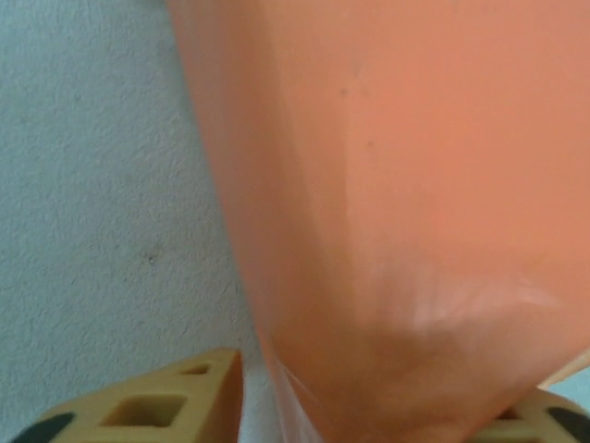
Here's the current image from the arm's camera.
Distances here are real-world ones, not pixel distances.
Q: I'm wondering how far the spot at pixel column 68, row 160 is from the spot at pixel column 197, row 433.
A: 7.3 centimeters
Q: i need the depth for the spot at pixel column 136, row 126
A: 10.7 centimeters
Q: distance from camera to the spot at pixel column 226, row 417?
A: 8.1 centimeters
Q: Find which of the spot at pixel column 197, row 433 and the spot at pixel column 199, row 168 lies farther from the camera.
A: the spot at pixel column 199, row 168
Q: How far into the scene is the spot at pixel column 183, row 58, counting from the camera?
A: 10.9 centimeters
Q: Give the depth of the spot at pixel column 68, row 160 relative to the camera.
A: 10.2 centimeters
